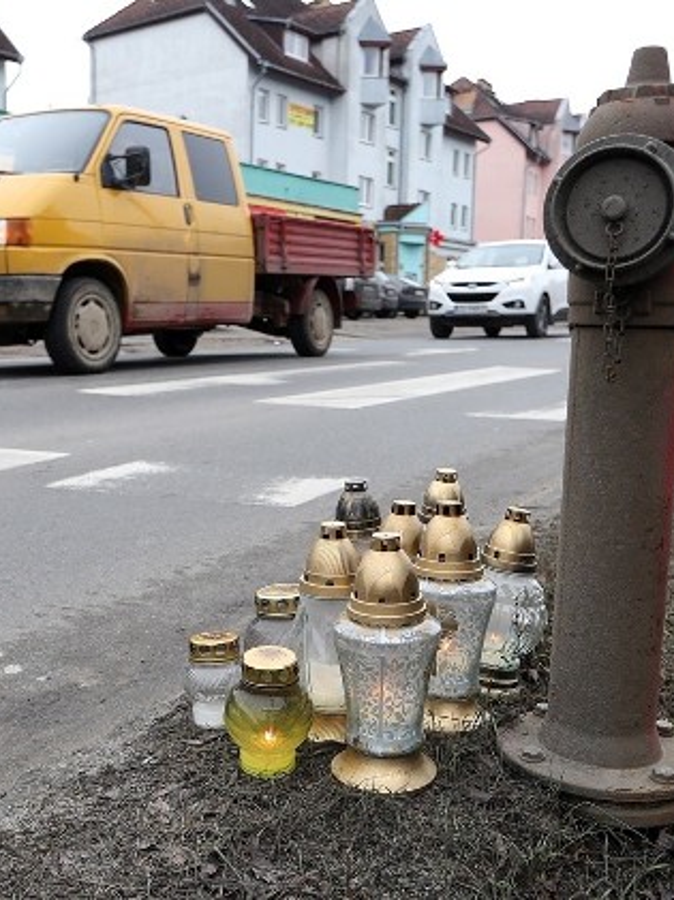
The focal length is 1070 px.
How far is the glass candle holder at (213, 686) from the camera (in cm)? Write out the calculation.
Endpoints: (213, 631), (213, 730)
Real span ≈ 19.1 cm
Apparent span = 730 - 631 = 99 px
Distance = focal length × real span / apparent span = 1070 × 19.1 / 99 = 206.4 cm
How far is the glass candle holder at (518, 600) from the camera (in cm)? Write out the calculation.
Endpoints: (519, 506), (512, 693)
Real span ≈ 39.7 cm
Apparent span = √((519 - 512)² + (693 - 506)²) = 187 px
Distance = focal length × real span / apparent span = 1070 × 39.7 / 187 = 227.2 cm
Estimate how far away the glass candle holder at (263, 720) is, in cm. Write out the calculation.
Endpoints: (268, 645), (268, 778)
Real span ≈ 22.7 cm
Apparent span = 778 - 645 = 133 px
Distance = focal length × real span / apparent span = 1070 × 22.7 / 133 = 182.6 cm
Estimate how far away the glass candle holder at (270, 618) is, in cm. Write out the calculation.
Endpoints: (295, 584), (295, 653)
Real span ≈ 13.6 cm
Apparent span = 653 - 584 = 69 px
Distance = focal length × real span / apparent span = 1070 × 13.6 / 69 = 210.9 cm
